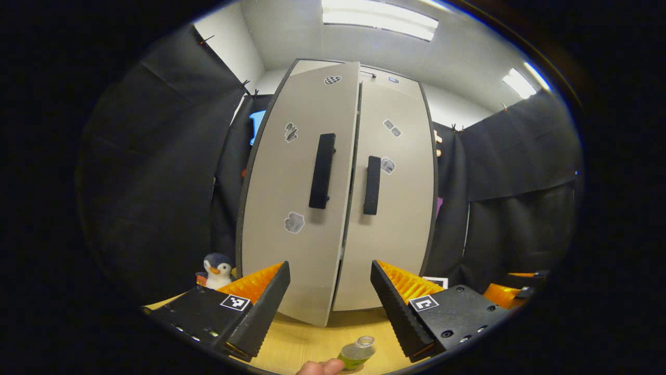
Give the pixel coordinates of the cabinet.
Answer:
[338,193]

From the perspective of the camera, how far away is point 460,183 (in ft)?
3.46

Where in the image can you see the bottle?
(358, 352)

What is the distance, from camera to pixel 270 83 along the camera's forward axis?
138.5 centimetres

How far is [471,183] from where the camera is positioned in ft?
3.33

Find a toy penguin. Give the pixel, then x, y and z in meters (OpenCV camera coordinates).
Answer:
(216,271), at (-0.452, 0.347, 0.440)

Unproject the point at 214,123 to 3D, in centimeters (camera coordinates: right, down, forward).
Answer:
(-78.8, -49.5, 78.9)

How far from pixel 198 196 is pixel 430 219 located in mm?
1164

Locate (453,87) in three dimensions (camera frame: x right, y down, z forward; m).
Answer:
(1.430, -1.428, 1.270)

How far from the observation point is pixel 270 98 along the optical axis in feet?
3.51

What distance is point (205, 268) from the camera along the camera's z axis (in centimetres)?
43.3

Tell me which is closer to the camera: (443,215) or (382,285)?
(382,285)

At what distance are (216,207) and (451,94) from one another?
8.716 feet

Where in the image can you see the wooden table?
(307, 344)

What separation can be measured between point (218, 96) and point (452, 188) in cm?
179.6

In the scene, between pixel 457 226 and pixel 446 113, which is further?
pixel 446 113

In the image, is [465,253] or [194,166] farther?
[465,253]

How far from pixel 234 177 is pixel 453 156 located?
1660 mm

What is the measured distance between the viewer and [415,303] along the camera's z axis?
64 millimetres

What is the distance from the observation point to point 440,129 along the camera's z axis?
3.649ft

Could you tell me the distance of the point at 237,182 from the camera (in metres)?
1.02
